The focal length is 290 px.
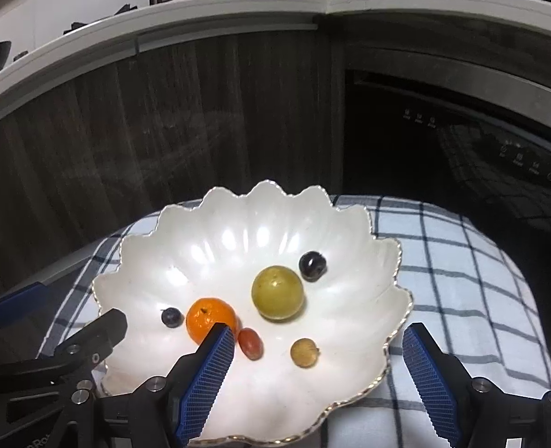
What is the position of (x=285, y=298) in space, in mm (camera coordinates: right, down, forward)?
(7, 63, 239)

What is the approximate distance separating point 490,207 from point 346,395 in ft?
1.284

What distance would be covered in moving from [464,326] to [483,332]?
21 millimetres

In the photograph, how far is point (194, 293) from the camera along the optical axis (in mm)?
299

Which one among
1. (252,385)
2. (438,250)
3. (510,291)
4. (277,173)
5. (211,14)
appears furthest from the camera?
(277,173)

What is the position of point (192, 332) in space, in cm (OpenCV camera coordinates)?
(-7.4, 9.1, 22.8)

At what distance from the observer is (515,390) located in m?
0.144

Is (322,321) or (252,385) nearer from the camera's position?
(252,385)

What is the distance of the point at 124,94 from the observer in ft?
1.336

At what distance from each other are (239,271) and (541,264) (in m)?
0.440

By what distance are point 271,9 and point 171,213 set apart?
41.3cm

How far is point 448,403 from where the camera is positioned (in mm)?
57

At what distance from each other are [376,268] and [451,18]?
0.392 meters

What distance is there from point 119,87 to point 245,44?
0.239m

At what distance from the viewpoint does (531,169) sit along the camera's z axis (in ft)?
0.893

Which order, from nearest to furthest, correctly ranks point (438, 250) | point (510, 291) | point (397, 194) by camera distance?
point (510, 291)
point (438, 250)
point (397, 194)

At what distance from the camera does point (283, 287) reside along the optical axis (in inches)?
9.43

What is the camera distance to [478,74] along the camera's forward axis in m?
0.291

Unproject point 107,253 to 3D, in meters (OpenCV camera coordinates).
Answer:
(-0.251, 0.037, 0.373)

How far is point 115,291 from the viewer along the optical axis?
0.250 meters

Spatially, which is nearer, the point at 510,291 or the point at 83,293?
the point at 510,291

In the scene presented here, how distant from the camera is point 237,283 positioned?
0.304m

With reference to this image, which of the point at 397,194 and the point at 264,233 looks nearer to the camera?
the point at 264,233
